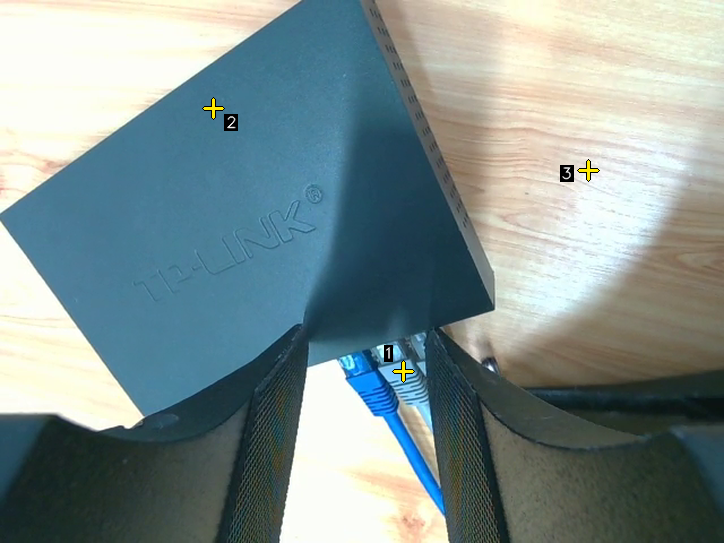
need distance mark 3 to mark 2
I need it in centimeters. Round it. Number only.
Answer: 11
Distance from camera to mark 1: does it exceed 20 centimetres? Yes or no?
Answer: no
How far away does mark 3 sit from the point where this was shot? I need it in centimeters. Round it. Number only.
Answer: 13
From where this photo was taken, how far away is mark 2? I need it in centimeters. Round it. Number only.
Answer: 13
